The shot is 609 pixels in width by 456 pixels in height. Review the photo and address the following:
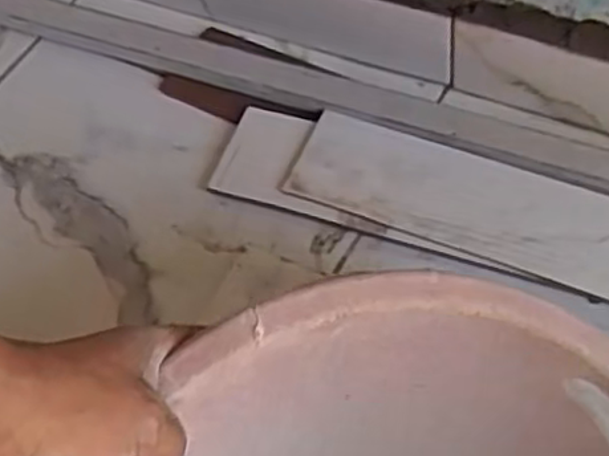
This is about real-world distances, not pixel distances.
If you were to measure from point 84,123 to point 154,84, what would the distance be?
0.079 metres

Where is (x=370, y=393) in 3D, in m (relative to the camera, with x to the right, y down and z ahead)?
(0.045, 0.109, 0.563)

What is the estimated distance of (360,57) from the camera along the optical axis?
824 mm

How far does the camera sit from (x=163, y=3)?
909 millimetres

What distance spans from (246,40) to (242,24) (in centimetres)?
2.5

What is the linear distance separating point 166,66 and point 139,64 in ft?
0.101

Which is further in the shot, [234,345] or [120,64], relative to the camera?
[120,64]

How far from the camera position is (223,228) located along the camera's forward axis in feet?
2.462

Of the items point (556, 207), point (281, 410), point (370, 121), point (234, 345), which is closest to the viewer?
point (234, 345)

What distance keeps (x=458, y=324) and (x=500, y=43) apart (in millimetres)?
308

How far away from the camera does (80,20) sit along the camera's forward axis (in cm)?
88.1

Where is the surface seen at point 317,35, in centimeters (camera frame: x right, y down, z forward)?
(1.4, -18.9, 83.0)

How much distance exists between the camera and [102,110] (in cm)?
85.0

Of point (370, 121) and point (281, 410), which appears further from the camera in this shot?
point (370, 121)

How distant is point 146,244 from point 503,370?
13.89 inches

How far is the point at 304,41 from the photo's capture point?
0.848 m

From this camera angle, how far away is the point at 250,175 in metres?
0.761

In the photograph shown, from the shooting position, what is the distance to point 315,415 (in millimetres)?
567

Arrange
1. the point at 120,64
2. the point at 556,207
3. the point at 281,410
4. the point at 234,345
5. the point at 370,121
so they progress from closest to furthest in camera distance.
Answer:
1. the point at 234,345
2. the point at 281,410
3. the point at 556,207
4. the point at 370,121
5. the point at 120,64

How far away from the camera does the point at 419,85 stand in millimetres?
810

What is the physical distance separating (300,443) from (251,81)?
375mm

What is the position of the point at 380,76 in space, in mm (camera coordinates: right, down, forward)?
(75, -150, 829)

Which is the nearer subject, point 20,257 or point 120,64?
point 20,257
